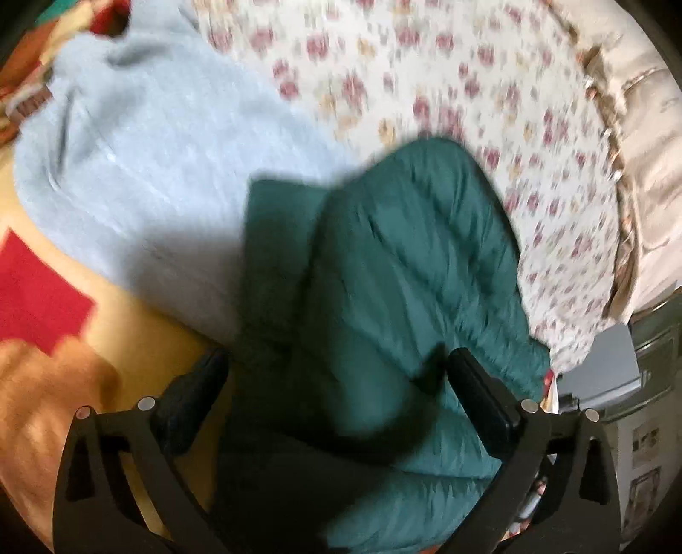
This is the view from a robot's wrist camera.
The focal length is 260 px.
- Estimate depth: the light blue fleece near [141, 162]. A rough figure will do. If it isn't there, say "skip".
- 124 mm.
